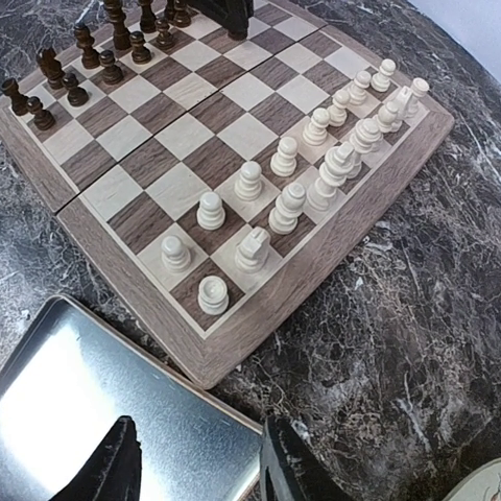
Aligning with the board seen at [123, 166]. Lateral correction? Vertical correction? Left by 2.0 inches, then up by 1.6 inches.
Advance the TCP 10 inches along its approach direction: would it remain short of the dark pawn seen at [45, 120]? No.
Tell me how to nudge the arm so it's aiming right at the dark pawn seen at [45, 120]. Left by 4.5 inches, then up by 2.9 inches.
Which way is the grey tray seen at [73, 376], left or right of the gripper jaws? Left.
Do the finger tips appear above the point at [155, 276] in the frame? No.
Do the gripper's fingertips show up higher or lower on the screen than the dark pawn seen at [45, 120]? Lower.
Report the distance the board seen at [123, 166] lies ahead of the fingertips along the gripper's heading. 6.5 inches.
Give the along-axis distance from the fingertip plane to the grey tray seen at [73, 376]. 3.6 inches.
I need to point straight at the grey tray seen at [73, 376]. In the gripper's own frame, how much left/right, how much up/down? Left by 3.2 inches, then down by 2.9 inches.
